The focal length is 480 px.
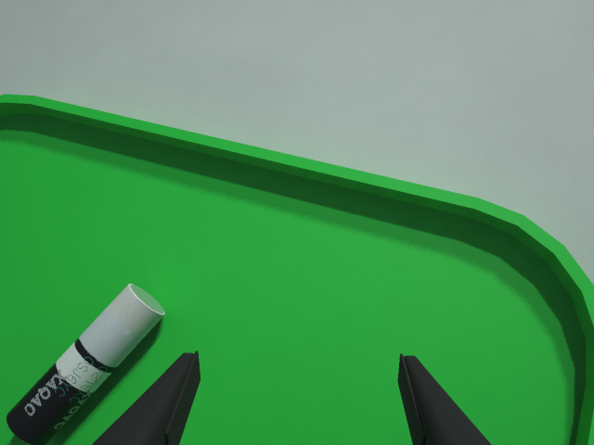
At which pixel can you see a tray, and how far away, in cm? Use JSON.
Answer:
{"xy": [232, 287], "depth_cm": 15.1}

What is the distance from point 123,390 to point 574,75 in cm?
17.3

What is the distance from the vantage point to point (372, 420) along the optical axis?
0.132 metres

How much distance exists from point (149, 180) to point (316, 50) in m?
0.076

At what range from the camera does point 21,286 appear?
0.543 ft

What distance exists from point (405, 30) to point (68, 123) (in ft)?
0.423

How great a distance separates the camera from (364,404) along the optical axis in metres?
0.134

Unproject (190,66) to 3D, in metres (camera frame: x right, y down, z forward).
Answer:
(-0.040, -0.060, 0.185)

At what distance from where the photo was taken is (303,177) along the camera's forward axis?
6.22 inches

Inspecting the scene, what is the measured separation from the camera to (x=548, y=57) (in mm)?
158

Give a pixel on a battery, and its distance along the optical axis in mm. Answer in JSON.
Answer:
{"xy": [84, 366], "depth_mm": 138}

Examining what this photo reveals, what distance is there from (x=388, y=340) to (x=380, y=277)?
0.72 inches

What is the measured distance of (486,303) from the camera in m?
0.135

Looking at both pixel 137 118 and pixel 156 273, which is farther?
pixel 137 118

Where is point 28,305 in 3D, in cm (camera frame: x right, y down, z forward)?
(-9.0, 2.8, 16.3)

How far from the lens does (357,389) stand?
13.5 centimetres

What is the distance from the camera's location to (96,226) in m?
0.167

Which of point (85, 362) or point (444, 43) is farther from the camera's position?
point (444, 43)
